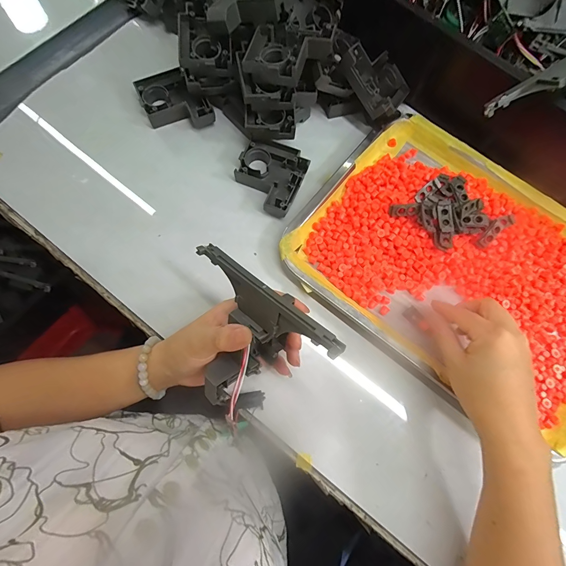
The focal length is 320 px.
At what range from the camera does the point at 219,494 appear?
242mm

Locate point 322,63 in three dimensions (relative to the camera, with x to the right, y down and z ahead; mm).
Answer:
(43, -240, 349)

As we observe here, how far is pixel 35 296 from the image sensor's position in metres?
0.485

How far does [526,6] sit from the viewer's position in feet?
1.115

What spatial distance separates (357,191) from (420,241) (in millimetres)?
90

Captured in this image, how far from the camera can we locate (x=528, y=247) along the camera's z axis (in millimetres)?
365

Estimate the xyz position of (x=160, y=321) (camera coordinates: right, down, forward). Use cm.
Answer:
(-12.9, 4.1, 33.8)

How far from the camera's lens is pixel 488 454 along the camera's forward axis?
0.820ft

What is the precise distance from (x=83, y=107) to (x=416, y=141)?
421 millimetres

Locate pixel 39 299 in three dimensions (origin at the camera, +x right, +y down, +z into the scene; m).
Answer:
(-0.366, 0.024, 0.480)

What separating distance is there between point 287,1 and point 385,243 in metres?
0.284

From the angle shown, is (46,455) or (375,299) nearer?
(46,455)

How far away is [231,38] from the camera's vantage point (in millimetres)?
351

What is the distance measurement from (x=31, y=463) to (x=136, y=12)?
1.785ft

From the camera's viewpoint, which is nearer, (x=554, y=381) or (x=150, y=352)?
(x=150, y=352)

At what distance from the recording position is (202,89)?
369 millimetres

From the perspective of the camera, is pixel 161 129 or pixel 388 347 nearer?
pixel 388 347

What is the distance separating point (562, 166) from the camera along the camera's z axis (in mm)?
376

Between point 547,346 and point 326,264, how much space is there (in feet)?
0.801

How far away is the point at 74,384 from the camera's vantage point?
280mm

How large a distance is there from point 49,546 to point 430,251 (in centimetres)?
38.0

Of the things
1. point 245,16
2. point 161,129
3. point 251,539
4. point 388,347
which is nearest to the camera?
point 251,539

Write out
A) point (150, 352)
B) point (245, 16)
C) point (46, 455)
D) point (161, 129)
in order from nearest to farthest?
point (46, 455), point (150, 352), point (245, 16), point (161, 129)
